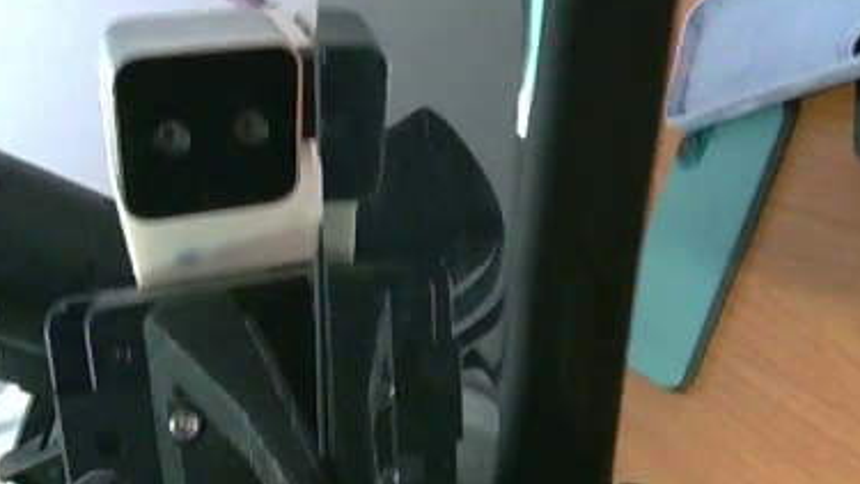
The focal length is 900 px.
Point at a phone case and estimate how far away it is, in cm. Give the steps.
Location: (718, 177)
Opposite edges: (642, 374), (745, 114)
Size in pixels = √((745 − 642)² + (374 − 114)²) = 280 px
Actual size ≈ 13.4 cm
Depth = focal length × actual size / size in pixels = 900 × 13.4 / 280 = 43.1 cm
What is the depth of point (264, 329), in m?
0.204
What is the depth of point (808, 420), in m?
0.342
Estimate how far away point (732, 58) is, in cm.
44.0
